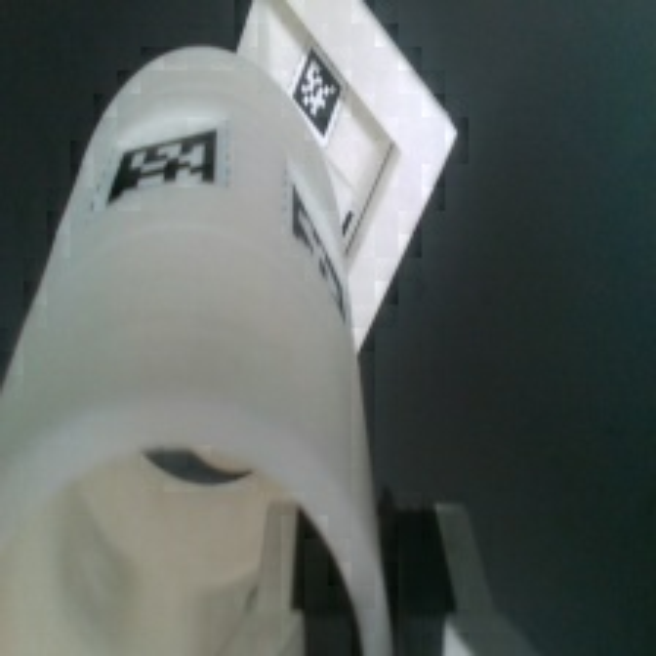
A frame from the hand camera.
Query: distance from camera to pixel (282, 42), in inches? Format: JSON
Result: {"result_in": 9.4}
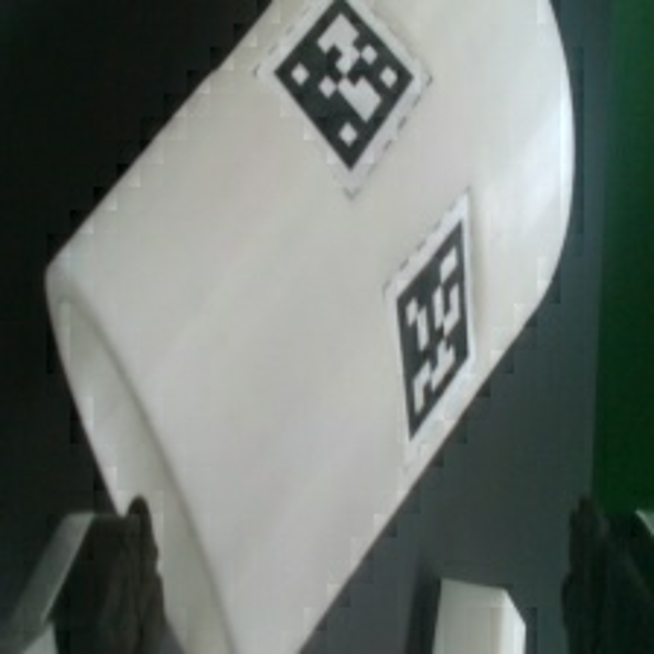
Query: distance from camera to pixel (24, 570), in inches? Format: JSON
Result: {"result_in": 3.9}
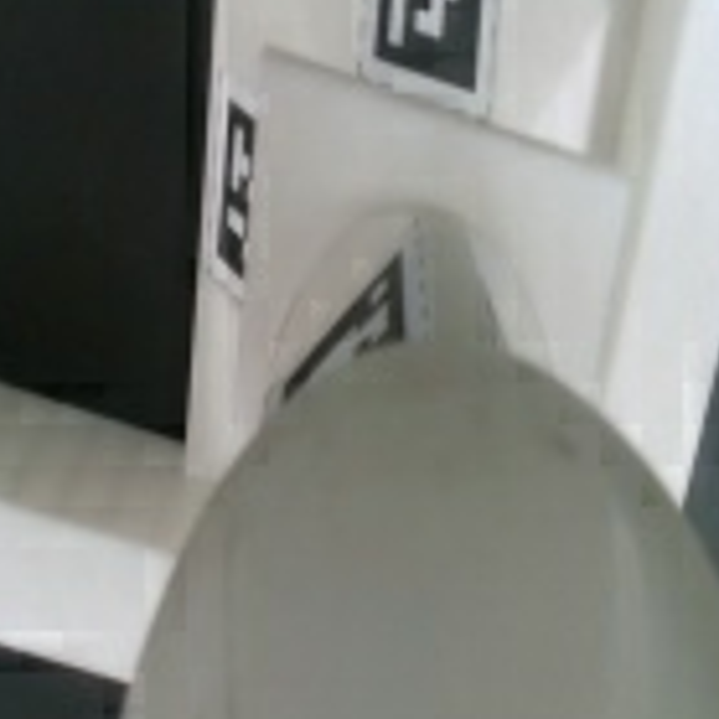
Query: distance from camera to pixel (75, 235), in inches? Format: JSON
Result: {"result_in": 7.5}
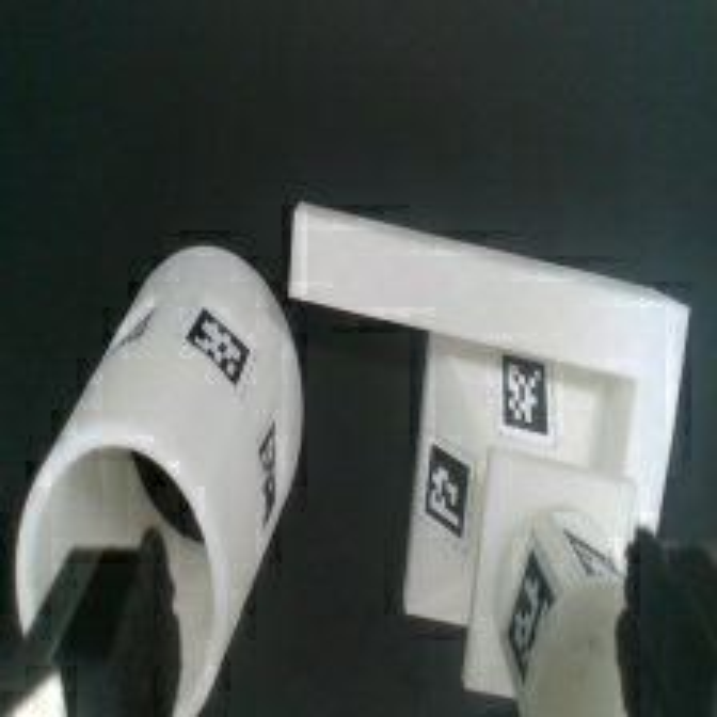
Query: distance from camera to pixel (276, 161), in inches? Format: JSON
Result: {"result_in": 9.2}
